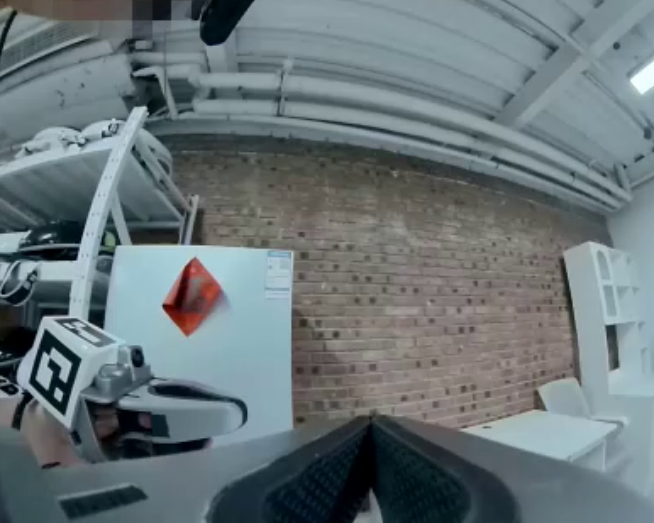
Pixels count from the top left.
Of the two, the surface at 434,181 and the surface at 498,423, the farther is the surface at 434,181.
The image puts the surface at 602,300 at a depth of 119.5 cm.
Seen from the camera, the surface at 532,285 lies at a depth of 151.4 cm.
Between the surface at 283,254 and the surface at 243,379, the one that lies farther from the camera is the surface at 283,254.
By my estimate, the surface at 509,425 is 105.0 cm from the camera.
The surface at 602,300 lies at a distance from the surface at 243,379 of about 224.6 cm.
